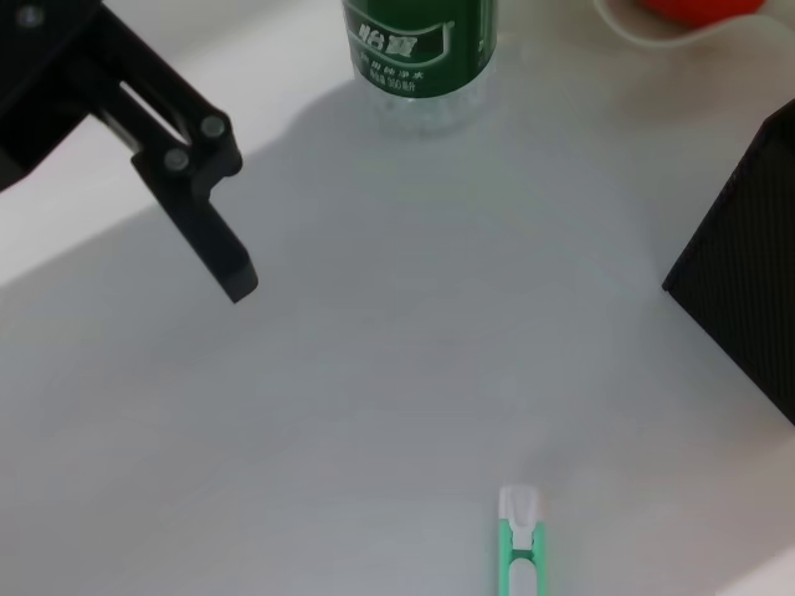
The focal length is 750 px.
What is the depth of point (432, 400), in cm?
28.1
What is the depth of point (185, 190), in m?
0.187
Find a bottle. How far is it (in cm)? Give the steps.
Pixel: (420, 52)
Endpoints: (354, 67), (492, 67)
Size in pixels = 492 − 354 = 138 px
True size ≈ 5.4 cm
Distance = focal length × true size / size in pixels = 750 × 5.4 / 138 = 29.3 cm
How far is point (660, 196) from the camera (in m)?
0.305
